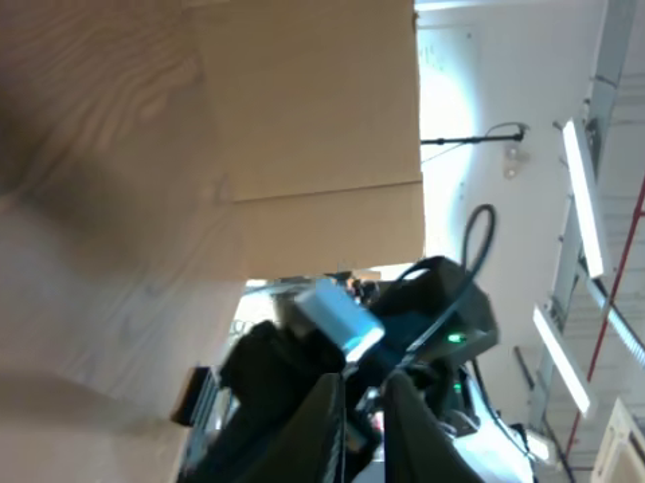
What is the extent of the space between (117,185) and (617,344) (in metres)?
4.199

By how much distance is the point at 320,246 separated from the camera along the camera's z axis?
39.67 inches

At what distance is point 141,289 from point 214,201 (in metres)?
0.313

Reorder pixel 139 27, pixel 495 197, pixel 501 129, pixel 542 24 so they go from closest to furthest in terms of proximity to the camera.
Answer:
pixel 139 27 < pixel 542 24 < pixel 501 129 < pixel 495 197

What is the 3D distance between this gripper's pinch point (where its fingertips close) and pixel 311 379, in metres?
0.147

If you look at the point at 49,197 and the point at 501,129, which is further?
the point at 501,129

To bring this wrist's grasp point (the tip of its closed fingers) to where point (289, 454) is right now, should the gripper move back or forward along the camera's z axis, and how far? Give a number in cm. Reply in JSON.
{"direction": "back", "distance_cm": 3.4}

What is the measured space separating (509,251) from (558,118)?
122.4cm

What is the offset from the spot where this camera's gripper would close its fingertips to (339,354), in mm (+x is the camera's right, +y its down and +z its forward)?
(0, 17, 100)

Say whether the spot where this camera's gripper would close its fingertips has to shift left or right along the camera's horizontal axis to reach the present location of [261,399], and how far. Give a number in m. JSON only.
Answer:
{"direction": "left", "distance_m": 0.038}

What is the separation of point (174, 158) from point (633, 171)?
3514 millimetres

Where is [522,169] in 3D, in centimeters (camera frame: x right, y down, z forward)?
(167.4, -60.3, 352.0)

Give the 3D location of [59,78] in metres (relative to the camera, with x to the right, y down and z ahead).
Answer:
(-0.259, -0.162, 0.455)

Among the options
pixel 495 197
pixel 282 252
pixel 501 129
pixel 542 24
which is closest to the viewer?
pixel 282 252

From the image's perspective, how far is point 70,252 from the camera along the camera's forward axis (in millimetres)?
457

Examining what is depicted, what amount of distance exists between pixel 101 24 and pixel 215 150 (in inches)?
14.16

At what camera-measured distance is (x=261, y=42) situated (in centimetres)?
80.0

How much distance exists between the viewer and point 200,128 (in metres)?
0.814

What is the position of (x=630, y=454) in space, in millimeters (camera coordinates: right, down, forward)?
(2002, 1388, 2637)

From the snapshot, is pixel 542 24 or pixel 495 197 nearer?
pixel 542 24

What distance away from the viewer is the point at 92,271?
488 mm

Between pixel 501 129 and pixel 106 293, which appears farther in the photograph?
pixel 501 129

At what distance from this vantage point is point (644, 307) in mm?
3500

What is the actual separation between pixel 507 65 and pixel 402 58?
113.42 inches

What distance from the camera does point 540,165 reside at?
137.25 inches

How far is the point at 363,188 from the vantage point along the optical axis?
0.930m

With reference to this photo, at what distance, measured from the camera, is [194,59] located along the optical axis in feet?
2.619
